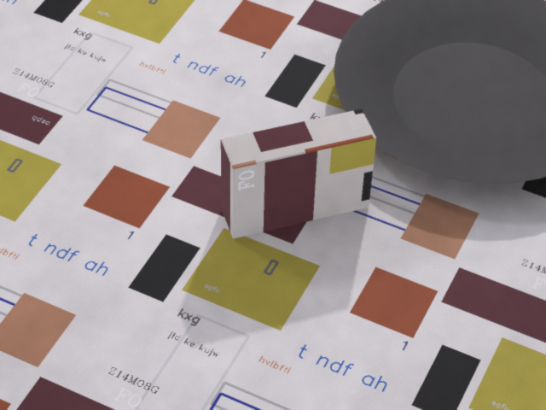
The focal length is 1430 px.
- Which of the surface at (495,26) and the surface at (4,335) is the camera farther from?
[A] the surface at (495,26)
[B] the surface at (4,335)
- [A]
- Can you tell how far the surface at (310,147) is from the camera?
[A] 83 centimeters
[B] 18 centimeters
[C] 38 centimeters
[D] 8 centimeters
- [A]
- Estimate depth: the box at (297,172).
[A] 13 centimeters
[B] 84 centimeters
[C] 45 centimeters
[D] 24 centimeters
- [B]
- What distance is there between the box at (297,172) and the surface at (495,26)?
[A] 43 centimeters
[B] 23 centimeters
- [B]
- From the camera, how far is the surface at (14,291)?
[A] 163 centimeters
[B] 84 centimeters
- [B]
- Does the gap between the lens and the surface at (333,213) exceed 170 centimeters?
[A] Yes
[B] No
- [B]
